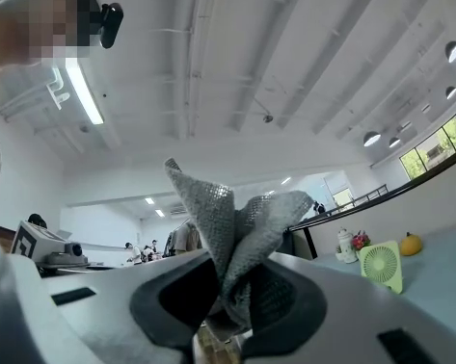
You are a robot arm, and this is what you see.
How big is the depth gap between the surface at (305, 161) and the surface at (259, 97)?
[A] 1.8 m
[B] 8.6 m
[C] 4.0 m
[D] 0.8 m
D
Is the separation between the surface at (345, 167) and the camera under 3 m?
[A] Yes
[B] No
B
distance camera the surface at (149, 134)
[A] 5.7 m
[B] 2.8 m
B
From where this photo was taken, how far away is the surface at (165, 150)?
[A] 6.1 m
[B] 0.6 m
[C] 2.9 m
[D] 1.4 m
C
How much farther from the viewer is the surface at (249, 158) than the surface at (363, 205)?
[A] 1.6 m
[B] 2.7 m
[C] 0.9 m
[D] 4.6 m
B
